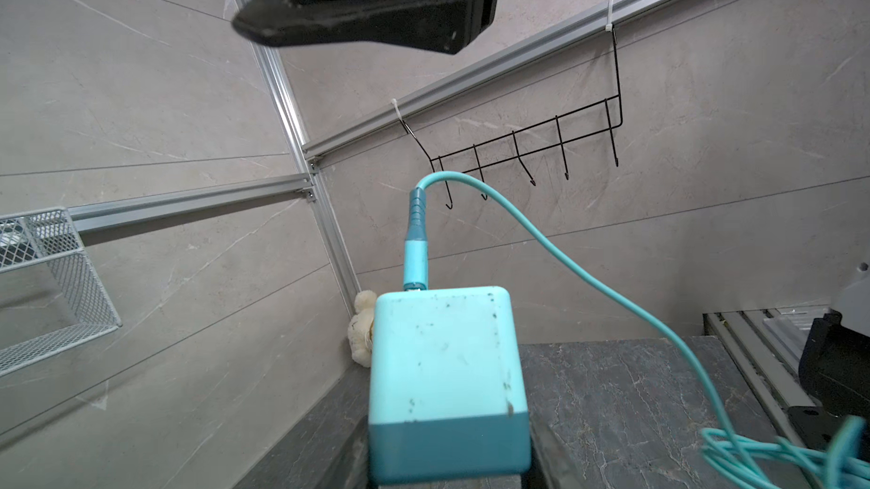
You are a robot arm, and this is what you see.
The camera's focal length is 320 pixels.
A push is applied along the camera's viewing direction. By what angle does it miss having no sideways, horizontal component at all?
80 deg
